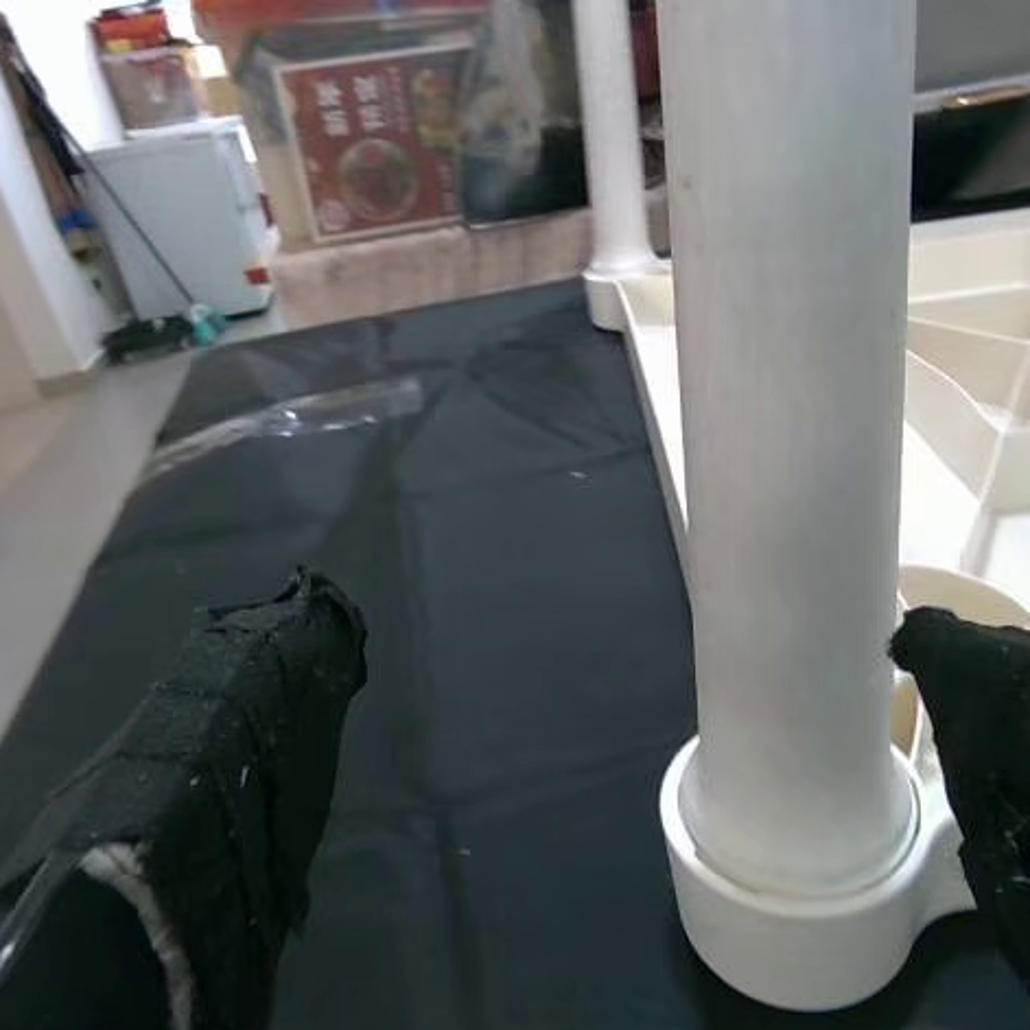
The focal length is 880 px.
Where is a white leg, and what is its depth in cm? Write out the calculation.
Position in the image: (611, 121)
Edges: (586, 164), (641, 162)
Size in pixels = sqrt((641 - 586)^2 + (164 - 162)^2) = 55 px
Real size ≈ 3.7 cm
Distance from the camera = focal length * real size / size in pixels = 880 * 3.7 / 55 = 59.2 cm
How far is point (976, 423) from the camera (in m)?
0.340
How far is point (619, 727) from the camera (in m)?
0.265
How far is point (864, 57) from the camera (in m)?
0.111
